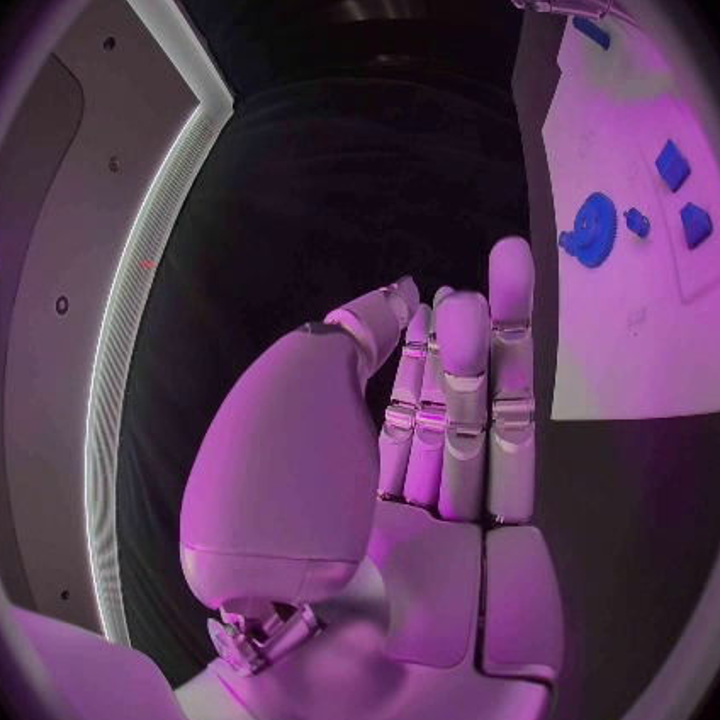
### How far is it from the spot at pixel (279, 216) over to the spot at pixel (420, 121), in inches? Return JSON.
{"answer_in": 25.0}

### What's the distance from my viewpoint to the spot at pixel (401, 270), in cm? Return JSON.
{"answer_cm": 66.3}

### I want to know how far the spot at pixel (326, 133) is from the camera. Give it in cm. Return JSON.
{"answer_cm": 82.0}

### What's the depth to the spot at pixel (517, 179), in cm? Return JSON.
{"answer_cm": 58.7}

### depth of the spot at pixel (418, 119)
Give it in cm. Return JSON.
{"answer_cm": 70.7}

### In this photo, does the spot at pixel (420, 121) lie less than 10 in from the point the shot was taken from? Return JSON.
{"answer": false}

